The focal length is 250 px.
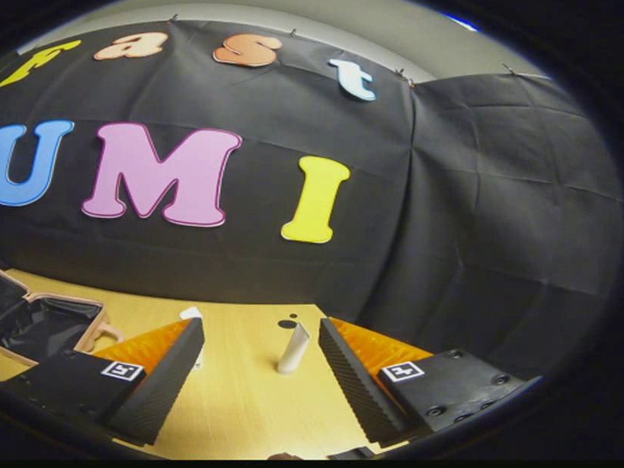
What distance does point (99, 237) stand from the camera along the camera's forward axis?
43.3cm

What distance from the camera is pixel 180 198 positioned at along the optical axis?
50.7 cm

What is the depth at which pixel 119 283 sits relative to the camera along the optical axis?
1.661ft

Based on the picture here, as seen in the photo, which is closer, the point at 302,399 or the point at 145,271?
the point at 302,399

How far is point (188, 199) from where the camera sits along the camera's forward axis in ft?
1.700

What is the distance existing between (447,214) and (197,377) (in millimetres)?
963

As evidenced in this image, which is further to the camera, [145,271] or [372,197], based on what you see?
[372,197]

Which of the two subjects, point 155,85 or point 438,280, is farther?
point 438,280

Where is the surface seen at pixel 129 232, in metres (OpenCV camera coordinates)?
(-0.444, -0.003, 0.470)

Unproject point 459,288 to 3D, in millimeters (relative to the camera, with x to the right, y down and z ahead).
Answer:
(583, 229, 789)

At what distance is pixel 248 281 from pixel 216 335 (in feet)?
0.698

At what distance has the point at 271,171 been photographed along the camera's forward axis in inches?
23.93

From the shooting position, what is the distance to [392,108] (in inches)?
30.49

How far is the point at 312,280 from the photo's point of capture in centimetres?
78.3

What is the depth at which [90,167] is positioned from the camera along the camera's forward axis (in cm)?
37.4

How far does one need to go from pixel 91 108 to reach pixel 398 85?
3.492 ft

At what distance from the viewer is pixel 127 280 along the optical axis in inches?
20.26

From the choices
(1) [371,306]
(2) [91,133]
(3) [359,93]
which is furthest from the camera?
(1) [371,306]

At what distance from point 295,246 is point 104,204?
540mm

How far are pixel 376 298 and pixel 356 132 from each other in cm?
74.5

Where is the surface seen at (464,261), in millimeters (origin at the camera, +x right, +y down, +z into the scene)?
(590, 115, 787)

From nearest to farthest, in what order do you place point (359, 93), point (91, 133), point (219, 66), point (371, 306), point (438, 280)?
point (91, 133) < point (219, 66) < point (359, 93) < point (438, 280) < point (371, 306)

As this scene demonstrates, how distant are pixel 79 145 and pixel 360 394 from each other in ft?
2.319
